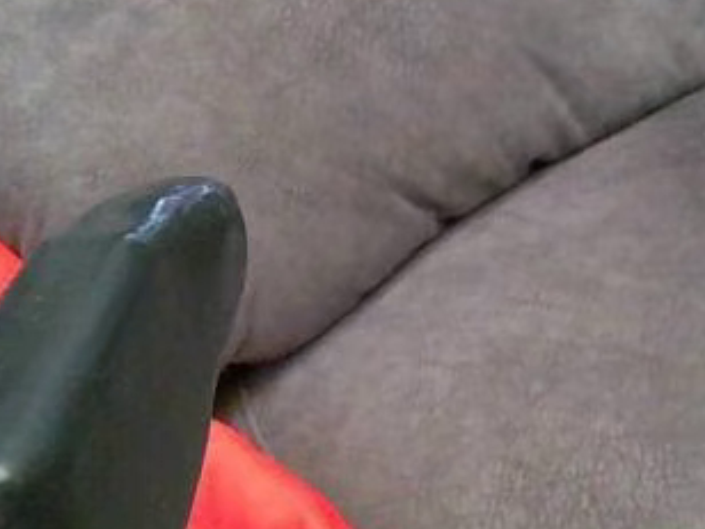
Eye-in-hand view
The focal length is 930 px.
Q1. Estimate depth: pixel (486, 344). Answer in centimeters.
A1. Approximately 38 centimeters.

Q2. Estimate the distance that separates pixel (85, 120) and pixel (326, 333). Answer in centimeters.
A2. Close to 13 centimeters.

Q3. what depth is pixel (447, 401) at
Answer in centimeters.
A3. I'd estimate 36 centimeters.

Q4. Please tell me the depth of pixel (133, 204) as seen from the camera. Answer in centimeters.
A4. Around 9 centimeters.

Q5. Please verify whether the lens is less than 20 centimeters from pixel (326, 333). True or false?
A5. false

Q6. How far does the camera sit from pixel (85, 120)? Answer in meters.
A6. I'd estimate 0.37 meters.

